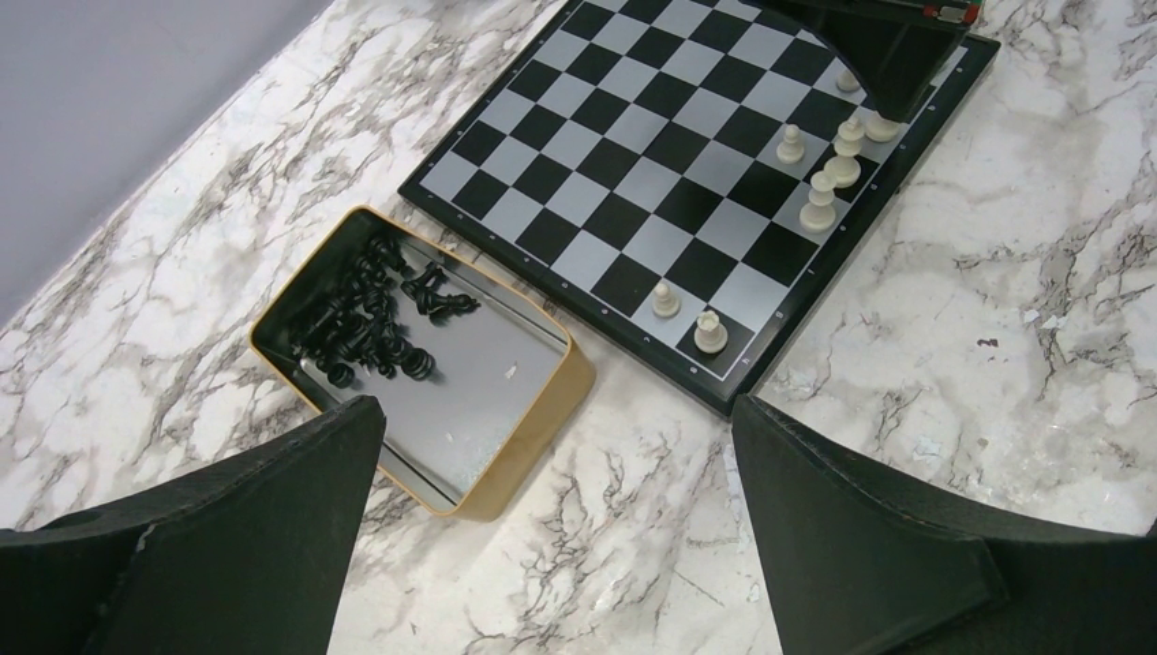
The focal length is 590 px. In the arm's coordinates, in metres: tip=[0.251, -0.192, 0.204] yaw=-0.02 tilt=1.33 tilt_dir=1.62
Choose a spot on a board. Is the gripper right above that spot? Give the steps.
Board: pixel (609, 176)
Where the gripper would land: (659, 516)
Gap right in the image ≈ -0.016 m
Gap up in the image ≈ 0.209 m
Image right, in the arm's axes = (cos(yaw), sin(yaw)) = (cos(-0.02), sin(-0.02)) = (1.000, -0.020)
Image up, in the arm's axes = (-sin(yaw), cos(yaw)) = (0.020, 1.000)
Move = gap right × image right + gap up × image up = -0.016 × (1.000, -0.020) + 0.209 × (0.020, 1.000) = (-0.012, 0.209) m
Target = tip + move = (0.251, -0.192) + (-0.012, 0.209) = (0.239, 0.017) m
Distance to move = √((-0.012)² + 0.209²) = 0.209 m
Lined up (within 0.02 m)? 0.209 ≥ 0.02, so no
